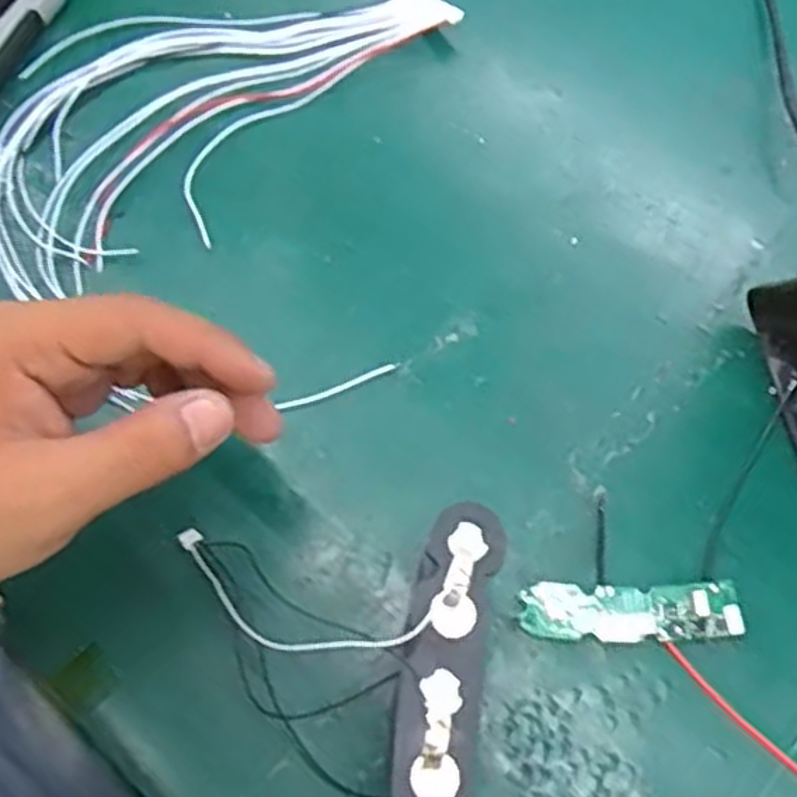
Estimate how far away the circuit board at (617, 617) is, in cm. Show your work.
Opposite edges: (515, 614), (743, 614)
Real span ≈ 8.5 cm
Span in pixels = 743 - 515 = 228 px
Focal length ≈ 920 px
Distance from the camera = focal length * real span / span in pixels = 920 * 8.5 / 228 = 34.3 cm
